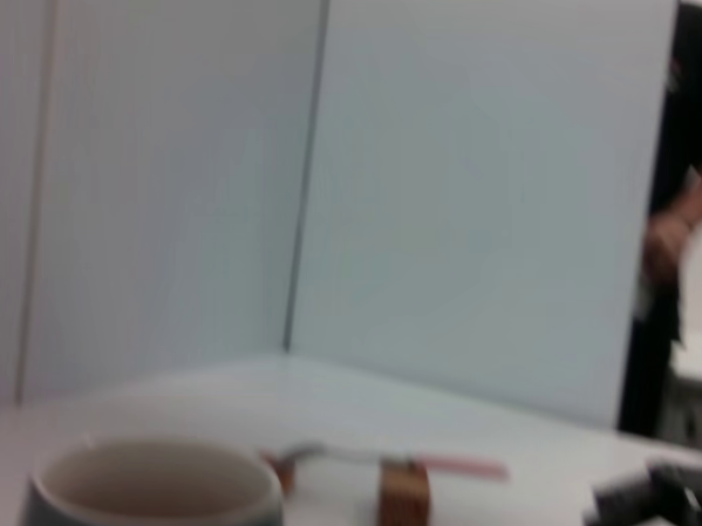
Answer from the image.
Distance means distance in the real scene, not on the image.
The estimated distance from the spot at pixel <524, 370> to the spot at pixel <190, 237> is 0.40m.
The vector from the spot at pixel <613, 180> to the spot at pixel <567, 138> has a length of 0.07m.
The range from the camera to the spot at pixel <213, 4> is 0.69m.
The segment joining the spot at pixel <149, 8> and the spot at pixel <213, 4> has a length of 0.09m.
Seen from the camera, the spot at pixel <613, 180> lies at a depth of 0.77m.
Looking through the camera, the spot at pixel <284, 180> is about 0.83m away.
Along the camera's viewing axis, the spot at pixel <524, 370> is 0.81m out.
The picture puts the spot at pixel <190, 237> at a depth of 0.70m.
